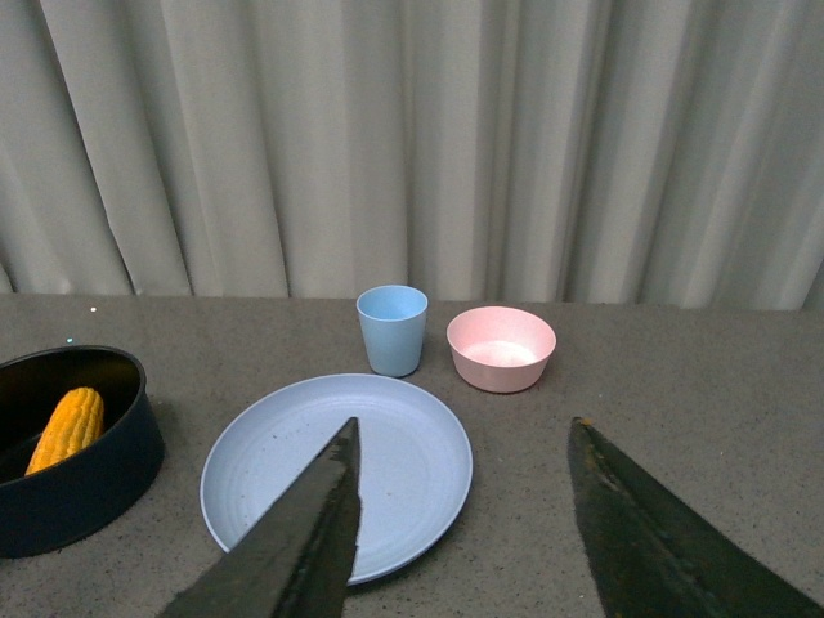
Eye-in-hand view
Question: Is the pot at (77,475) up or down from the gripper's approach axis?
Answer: Down.

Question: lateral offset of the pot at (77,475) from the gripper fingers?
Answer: Left: 25.4 cm.

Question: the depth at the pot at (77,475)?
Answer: 37.2 cm.

